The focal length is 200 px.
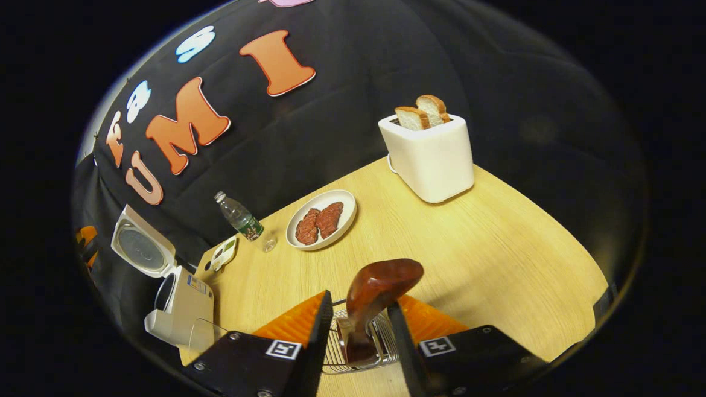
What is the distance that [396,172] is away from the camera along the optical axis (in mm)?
502

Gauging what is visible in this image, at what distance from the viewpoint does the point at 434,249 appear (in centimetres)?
27.4

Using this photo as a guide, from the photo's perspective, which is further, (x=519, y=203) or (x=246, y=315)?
(x=246, y=315)

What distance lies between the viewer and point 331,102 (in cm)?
52.3

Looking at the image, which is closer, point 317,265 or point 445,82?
point 317,265

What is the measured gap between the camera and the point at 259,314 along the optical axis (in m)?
0.300

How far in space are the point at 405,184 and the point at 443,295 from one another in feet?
1.005

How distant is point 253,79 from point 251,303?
695 mm

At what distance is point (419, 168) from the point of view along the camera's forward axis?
30.9cm

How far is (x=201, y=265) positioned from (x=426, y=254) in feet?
3.018

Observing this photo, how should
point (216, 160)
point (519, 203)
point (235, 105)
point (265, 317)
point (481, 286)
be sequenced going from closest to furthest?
1. point (481, 286)
2. point (519, 203)
3. point (265, 317)
4. point (235, 105)
5. point (216, 160)

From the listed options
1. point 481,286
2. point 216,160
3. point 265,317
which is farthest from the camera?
point 216,160

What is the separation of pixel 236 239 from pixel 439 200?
0.707 meters

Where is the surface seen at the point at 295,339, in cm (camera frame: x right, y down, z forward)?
(-3.0, 8.0, 6.9)

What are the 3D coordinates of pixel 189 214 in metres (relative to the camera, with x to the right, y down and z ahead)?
(-0.710, 0.066, 0.617)

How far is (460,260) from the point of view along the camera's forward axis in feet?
0.773

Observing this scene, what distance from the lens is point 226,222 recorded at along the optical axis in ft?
2.267

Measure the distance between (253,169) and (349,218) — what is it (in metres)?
0.424

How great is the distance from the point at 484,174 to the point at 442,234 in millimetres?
198

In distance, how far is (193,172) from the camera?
0.542 metres

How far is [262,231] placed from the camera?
0.461 metres

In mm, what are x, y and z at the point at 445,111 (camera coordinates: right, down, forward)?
(156, -171, 276)

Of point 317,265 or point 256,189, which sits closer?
point 317,265
